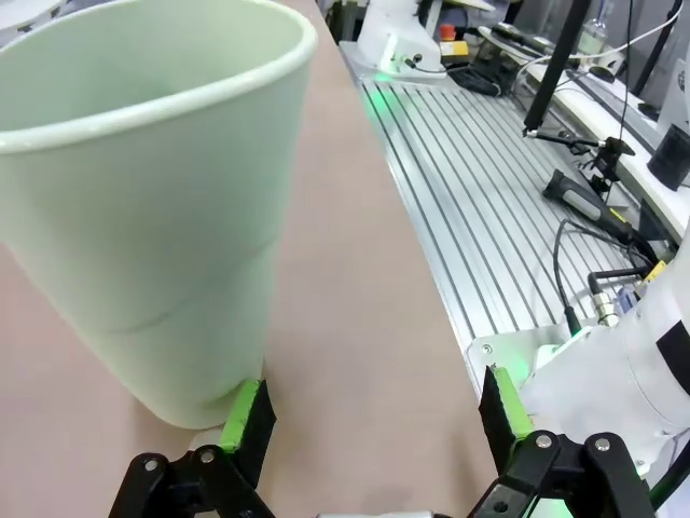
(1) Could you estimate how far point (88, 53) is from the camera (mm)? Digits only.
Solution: 83
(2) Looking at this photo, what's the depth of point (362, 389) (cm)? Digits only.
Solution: 19.3
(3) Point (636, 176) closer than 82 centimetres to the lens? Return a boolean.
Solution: True
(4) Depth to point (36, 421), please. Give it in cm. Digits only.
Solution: 14.2
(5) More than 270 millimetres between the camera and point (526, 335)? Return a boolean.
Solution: True
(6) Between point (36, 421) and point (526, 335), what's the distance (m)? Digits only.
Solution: 0.442
